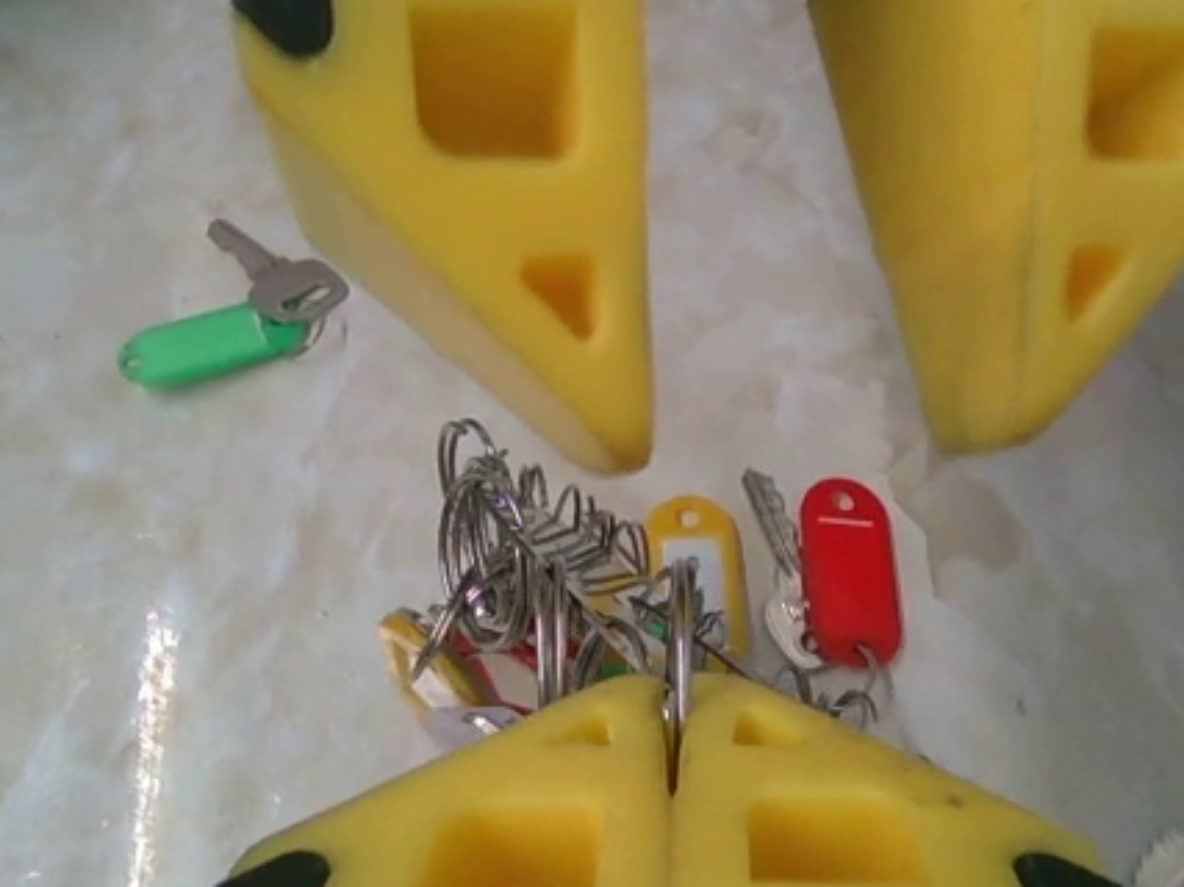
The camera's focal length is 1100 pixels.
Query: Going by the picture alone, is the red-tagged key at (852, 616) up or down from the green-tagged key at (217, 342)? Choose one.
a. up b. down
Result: b
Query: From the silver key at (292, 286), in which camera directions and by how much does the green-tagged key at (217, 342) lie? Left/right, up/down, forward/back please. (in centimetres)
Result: 1.4 cm left, 1.6 cm down and 1.9 cm back.
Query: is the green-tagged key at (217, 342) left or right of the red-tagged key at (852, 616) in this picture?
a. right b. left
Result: b
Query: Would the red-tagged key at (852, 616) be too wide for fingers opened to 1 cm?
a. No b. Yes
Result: b
